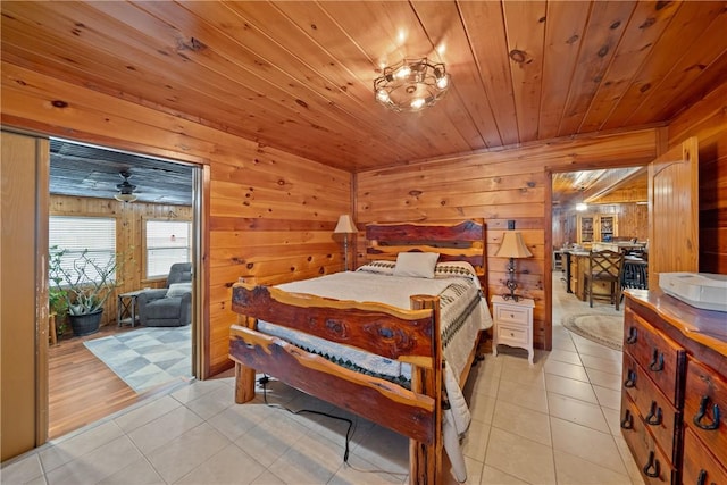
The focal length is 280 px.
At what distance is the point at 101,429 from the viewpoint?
5.84 ft

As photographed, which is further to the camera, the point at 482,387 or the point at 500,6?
the point at 482,387

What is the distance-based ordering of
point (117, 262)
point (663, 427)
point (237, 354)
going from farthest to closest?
point (117, 262) → point (237, 354) → point (663, 427)

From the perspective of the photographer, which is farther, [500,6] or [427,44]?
[427,44]

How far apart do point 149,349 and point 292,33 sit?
3.94 meters

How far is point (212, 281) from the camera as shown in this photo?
96.4 inches

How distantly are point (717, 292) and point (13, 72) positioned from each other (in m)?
3.55

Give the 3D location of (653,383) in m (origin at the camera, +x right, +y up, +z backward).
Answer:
(1.31, -0.64, -1.25)

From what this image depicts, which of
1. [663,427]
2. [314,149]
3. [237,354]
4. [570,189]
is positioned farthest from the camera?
[570,189]

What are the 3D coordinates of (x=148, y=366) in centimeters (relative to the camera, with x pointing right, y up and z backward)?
(-230, -132, -296)

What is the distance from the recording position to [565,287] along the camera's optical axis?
618 centimetres

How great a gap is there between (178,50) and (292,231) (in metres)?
2.04

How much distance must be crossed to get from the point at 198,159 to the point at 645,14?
2867 millimetres

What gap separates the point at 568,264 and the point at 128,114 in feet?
24.6

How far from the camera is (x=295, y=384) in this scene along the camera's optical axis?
1.73 metres

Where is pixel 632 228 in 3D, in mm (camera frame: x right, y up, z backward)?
(8611, 437, -8867)

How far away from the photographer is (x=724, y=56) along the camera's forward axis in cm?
149

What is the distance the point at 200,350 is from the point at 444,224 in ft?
9.28

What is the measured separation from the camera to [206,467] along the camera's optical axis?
1.49 meters

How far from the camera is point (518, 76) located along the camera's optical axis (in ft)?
5.57

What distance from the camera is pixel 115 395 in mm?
2334

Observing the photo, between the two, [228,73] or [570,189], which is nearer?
[228,73]

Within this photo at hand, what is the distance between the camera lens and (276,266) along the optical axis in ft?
10.2
